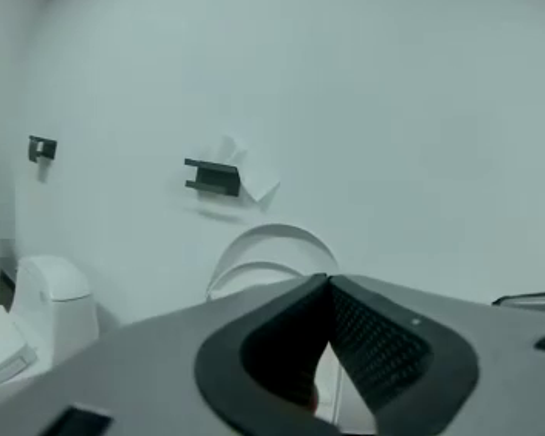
- depth reading for the point at (507,59): 47 cm.
- distance camera to the point at (408,14): 57 cm.
- the point at (244,154)-to-point at (123,173) depth gap: 17 cm.
